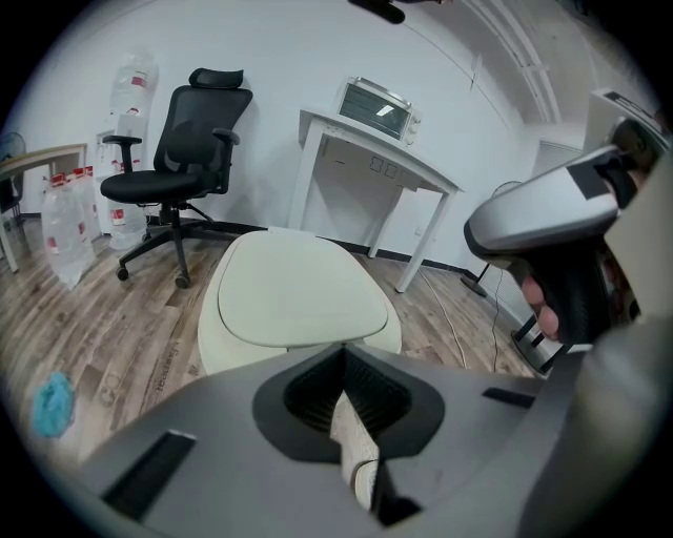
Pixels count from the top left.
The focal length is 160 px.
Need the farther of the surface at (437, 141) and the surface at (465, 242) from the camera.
The surface at (465, 242)
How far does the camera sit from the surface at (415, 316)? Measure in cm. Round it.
85 centimetres
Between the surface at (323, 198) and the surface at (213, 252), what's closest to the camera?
The surface at (213, 252)
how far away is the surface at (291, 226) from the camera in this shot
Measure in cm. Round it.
61 centimetres
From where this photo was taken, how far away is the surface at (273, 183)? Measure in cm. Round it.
96 centimetres
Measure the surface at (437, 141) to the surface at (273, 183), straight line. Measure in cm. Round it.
139 centimetres
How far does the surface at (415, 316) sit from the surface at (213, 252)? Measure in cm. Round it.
125 centimetres
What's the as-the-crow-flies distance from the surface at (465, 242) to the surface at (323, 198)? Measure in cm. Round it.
188 centimetres
